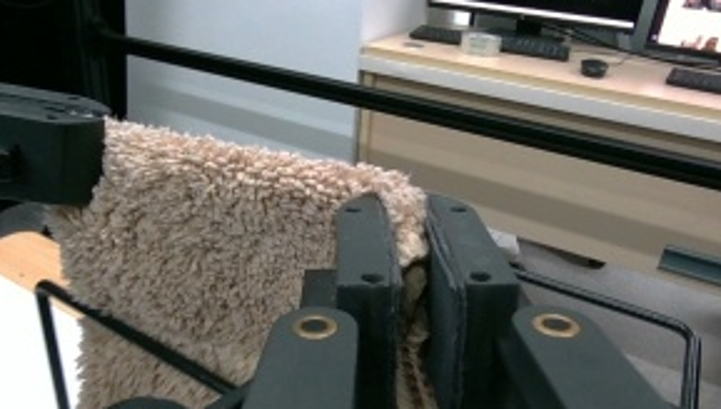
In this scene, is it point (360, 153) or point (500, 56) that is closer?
point (500, 56)

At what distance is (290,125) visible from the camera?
1596 millimetres

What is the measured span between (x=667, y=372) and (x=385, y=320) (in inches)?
65.42

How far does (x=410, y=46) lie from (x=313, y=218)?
1.41 metres

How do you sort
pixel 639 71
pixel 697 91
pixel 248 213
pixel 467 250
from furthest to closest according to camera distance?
pixel 639 71
pixel 697 91
pixel 248 213
pixel 467 250

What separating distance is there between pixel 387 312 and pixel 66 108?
0.369 ft

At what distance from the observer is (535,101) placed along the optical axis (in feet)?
4.01

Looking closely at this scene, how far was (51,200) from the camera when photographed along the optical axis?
135 millimetres

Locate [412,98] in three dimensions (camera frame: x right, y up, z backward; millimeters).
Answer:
(104, 210, -1075)

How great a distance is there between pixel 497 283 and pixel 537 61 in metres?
1.44

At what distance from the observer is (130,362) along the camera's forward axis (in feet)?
0.51

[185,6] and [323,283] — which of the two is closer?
[323,283]

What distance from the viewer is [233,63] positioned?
1243 millimetres

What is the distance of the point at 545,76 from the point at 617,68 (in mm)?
249

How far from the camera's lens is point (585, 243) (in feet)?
4.39

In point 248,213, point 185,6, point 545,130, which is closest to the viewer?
point 248,213

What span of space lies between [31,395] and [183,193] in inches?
17.18

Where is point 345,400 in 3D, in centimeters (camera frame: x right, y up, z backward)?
(-0.1, -2.0, -5.4)

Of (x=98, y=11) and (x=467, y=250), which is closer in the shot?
(x=467, y=250)

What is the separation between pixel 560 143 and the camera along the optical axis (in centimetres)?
94.5

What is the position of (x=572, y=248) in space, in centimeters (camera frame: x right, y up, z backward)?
(53.0, -11.0, -135.9)

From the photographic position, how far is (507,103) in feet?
4.16

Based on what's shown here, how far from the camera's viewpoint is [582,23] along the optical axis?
1.51 meters
